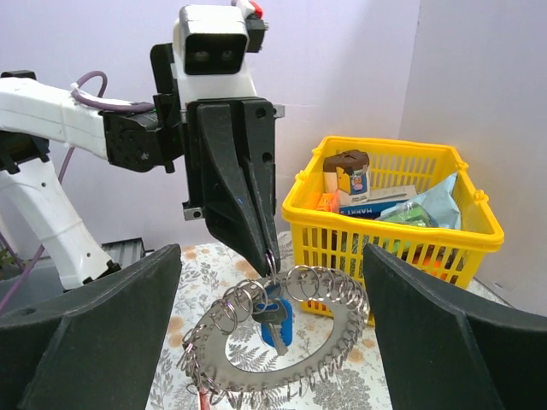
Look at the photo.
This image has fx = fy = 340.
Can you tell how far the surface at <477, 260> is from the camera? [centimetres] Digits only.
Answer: 47.8
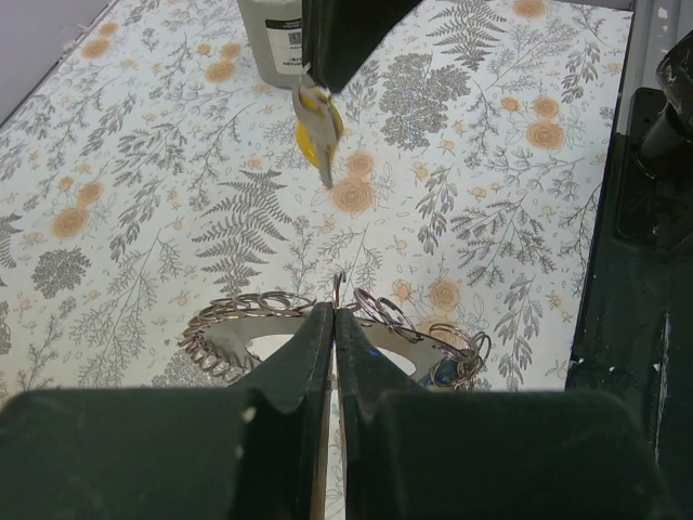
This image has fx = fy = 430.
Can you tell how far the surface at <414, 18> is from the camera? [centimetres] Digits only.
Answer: 56.1
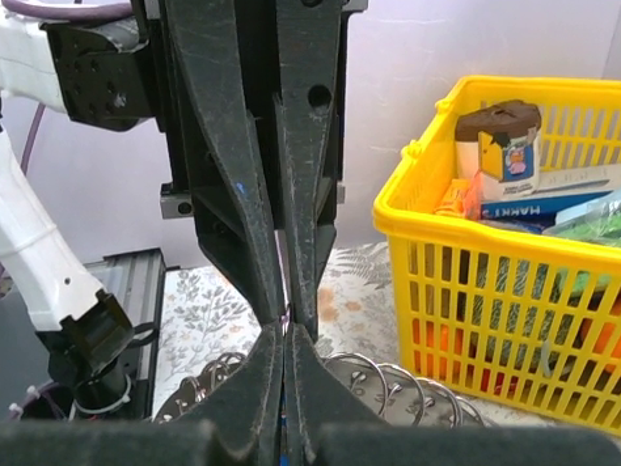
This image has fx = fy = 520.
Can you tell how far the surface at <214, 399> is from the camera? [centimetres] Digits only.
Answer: 8.7
